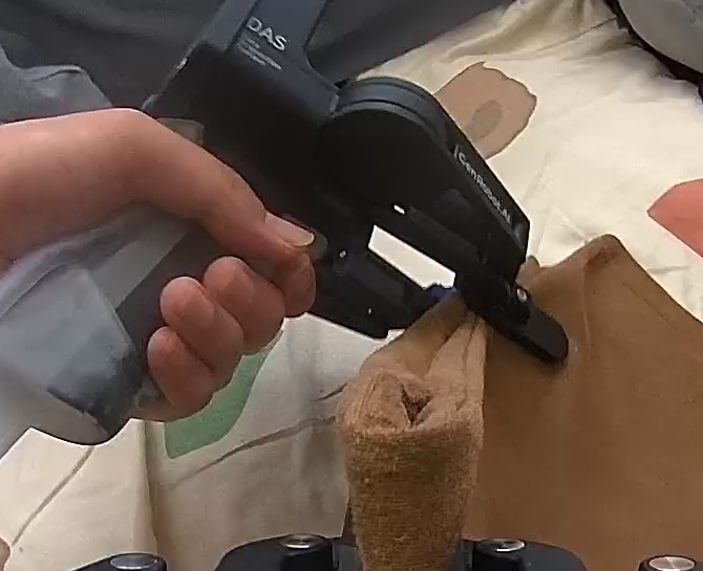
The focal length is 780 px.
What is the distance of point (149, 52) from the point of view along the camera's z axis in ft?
1.672

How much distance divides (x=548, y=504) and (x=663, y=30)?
323mm

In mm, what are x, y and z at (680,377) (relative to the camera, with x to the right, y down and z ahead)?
(148, 41, 327)

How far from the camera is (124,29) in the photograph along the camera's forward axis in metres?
0.502

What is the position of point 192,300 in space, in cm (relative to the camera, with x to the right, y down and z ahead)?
(-4.2, 0.4, 20.3)

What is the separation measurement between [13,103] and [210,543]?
277mm

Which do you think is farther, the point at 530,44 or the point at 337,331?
the point at 530,44

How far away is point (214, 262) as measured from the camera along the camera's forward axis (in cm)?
21.6

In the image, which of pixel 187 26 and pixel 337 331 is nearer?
pixel 337 331

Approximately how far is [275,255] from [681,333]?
21.3cm

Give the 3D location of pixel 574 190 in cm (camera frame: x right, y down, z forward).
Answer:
(12.4, -5.4, 42.1)

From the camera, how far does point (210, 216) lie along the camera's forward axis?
21.1cm

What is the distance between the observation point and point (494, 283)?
0.290 metres

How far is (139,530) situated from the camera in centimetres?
30.8

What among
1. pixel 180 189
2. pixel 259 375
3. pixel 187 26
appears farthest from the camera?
pixel 187 26

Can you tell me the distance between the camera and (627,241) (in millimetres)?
391

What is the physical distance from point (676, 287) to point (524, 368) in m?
0.106

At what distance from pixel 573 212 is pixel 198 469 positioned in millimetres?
240

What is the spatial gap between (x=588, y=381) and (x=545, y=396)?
24mm

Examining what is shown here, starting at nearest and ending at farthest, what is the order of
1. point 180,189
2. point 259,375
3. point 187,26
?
point 180,189 → point 259,375 → point 187,26

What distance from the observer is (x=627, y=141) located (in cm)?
42.6

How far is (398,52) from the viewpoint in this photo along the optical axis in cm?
52.2

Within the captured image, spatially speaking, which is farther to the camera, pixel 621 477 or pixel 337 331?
pixel 337 331
